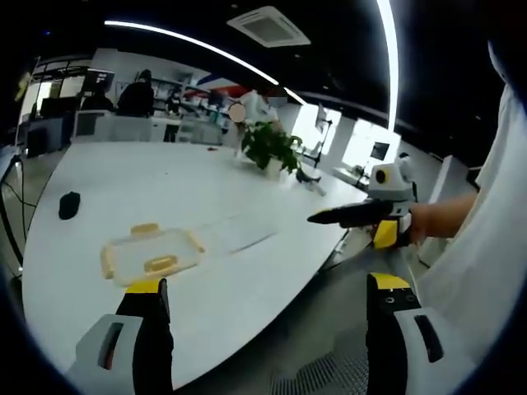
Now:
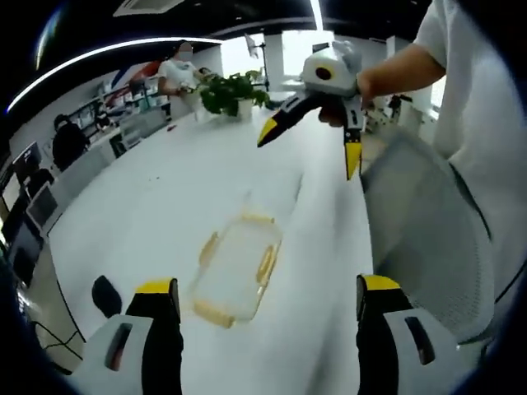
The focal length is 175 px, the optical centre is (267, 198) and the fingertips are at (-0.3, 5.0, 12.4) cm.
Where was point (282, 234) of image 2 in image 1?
[198, 263]
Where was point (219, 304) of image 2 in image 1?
[115, 263]
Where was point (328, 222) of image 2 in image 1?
[246, 282]
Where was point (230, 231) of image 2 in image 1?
[170, 233]
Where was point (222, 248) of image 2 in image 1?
[156, 239]
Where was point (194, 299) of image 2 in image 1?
[108, 248]
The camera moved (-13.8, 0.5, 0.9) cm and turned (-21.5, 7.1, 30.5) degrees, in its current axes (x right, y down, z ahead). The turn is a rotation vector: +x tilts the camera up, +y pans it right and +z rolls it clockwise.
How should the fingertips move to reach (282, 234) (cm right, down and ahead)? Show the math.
In image 1: (198, 263)
Lens distortion: small
Corrected for the turn = (198, 263) rotated by (21.5, -7.1, -30.5) degrees = (205, 228)
Shift in x = 205 − 282 = -77 px
Pixels from centre = 205 − 267 = -62 px
Depth = (focal length × move right − pixels from centre × move ahead) ÷ shift = (175 × (-13.8) − (-62) × 0.9) ÷ (-77) = (-2415 − (-55.8)) ÷ (-77) = -2359.2 ÷ (-77) = 30.6 cm
Right of the camera ≈ 2.7 cm
Down from the camera ≈ 6.5 cm
Offset = (right, down, depth) − fingertips = (2.7, 6.5, 30.6) − (-0.3, 5.0, 12.4) = (3.0, 1.5, 18.2) cm
Between the fingers? no
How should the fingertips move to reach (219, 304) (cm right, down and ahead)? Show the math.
In image 1: (115, 263)
Lens distortion: too large to triangulate
Depth by eye ≈ 21.1 cm
Right of the camera ≈ -6.9 cm
Down from the camera ≈ 15.2 cm
Offset = (right, down, depth) − fingertips = (-6.9, 15.2, 21.1) − (-0.3, 5.0, 12.4) = (-6.6, 10.2, 8.7) cm
Between the fingers? no
